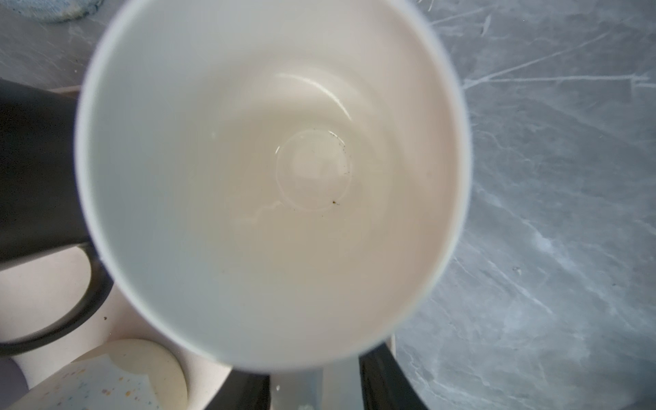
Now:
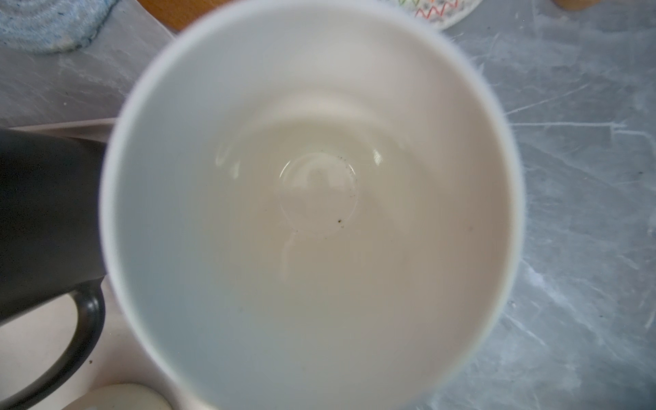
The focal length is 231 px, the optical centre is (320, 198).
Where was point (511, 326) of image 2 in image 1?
[516, 293]
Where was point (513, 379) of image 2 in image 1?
[517, 347]
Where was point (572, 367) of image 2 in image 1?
[581, 336]
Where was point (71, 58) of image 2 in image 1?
[80, 25]
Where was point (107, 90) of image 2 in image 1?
hidden
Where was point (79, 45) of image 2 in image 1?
[86, 12]
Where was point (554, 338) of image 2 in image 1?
[562, 306]
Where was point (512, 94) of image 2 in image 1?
[521, 47]
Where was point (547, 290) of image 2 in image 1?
[556, 256]
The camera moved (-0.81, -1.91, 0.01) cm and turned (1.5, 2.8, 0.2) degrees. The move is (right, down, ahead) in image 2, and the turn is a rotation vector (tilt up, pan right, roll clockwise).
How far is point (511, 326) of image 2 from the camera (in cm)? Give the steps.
In image 1: (516, 293)
Lens distortion: small, but non-square pixels can throw off triangulation
Depth ≈ 15.5 cm
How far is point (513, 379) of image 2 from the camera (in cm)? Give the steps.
In image 1: (517, 347)
Lens distortion: small, but non-square pixels can throw off triangulation
Depth ≈ 15.9 cm
